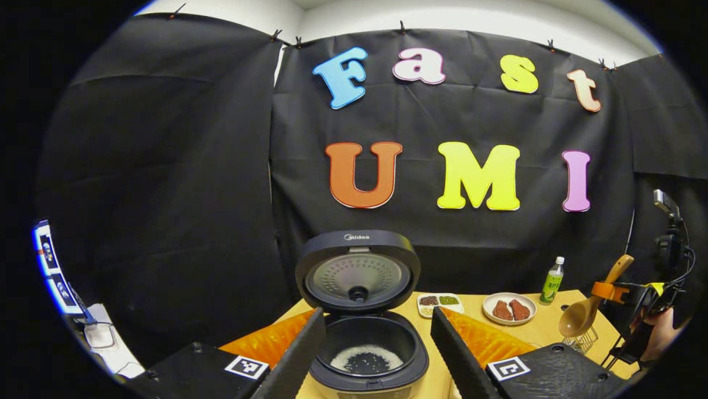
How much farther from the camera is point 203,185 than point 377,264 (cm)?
34.2 cm behind.
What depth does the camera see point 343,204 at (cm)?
Somewhere near 93.5 cm.
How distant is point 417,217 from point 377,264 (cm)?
Roughly 52.5 cm in a straight line.
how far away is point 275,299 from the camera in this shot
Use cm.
I'd say 95.9 cm.
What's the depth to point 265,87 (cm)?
I'd say 89.5 cm.
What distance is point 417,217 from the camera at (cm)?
It's about 85.7 cm away.
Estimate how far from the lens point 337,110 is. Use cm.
Close to 92.8 cm.
